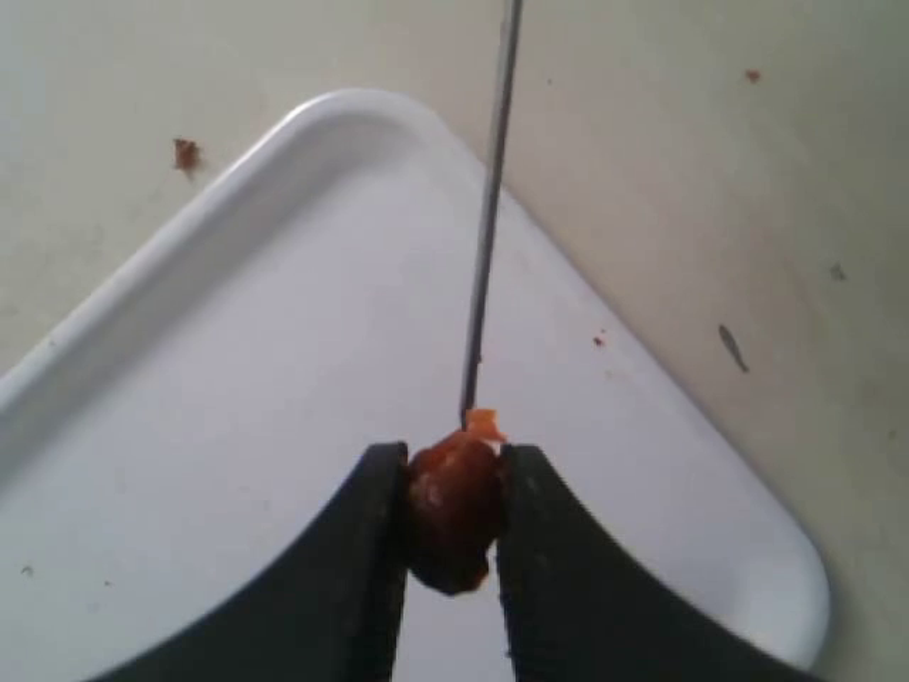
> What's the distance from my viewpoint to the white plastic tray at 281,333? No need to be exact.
8 inches
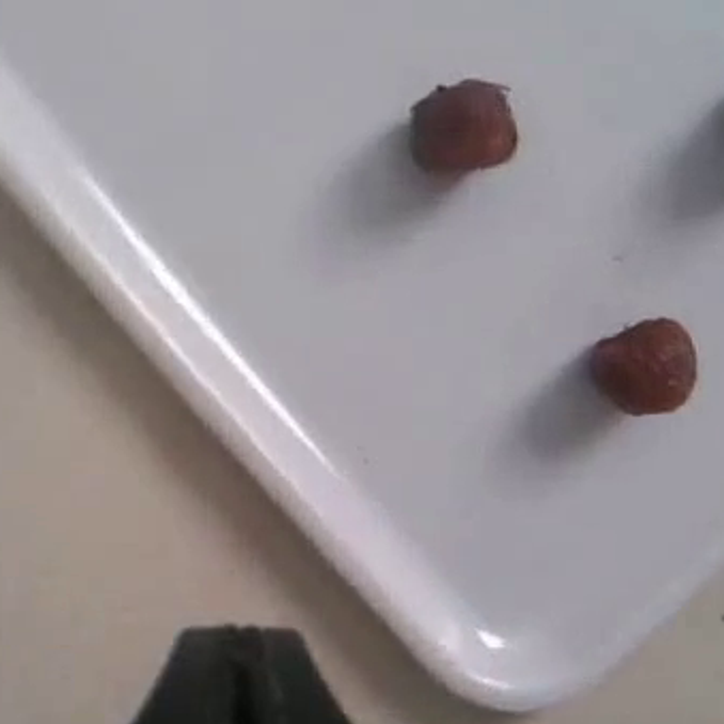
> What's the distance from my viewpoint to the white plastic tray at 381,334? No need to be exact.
10 inches
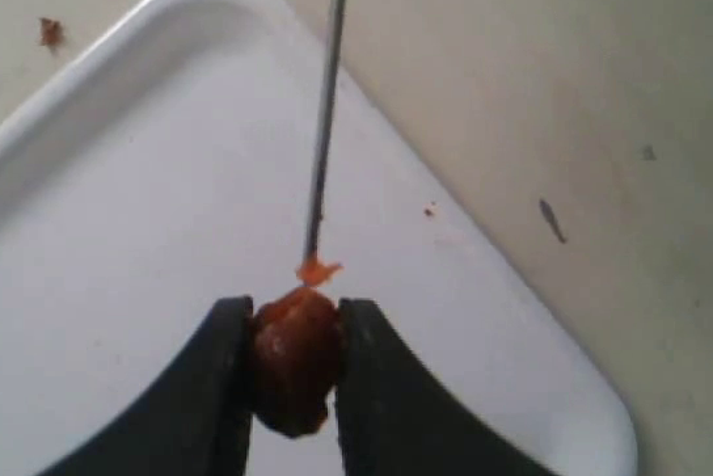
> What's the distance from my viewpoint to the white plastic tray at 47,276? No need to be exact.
8 inches
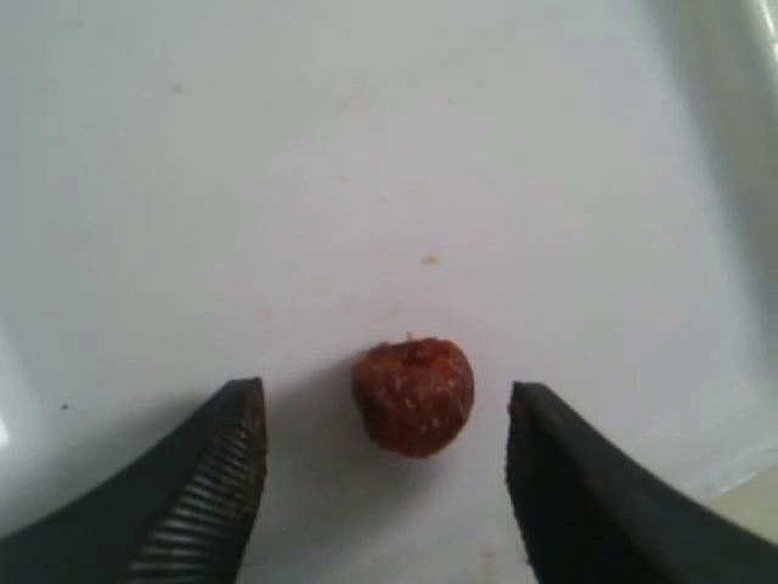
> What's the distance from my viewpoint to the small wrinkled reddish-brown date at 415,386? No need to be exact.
5 inches
